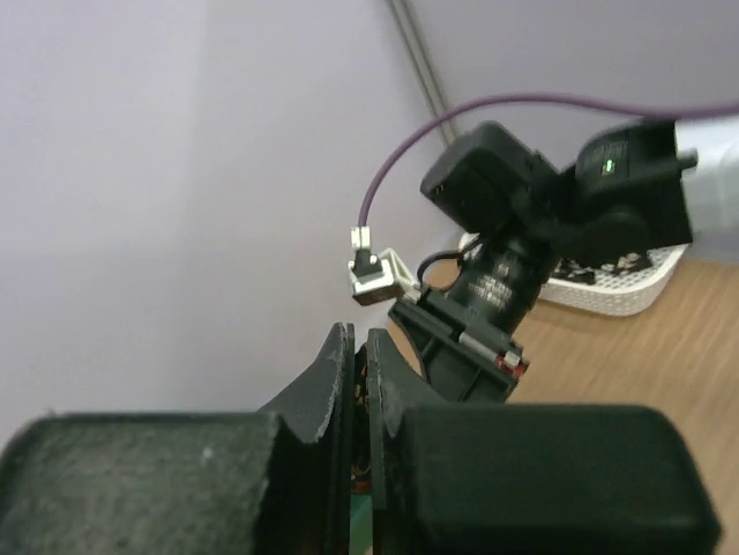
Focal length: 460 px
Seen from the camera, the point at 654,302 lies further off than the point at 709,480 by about 18.7 cm.
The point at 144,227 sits 63.7 cm from the camera.
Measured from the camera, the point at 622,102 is 68.5 cm away.
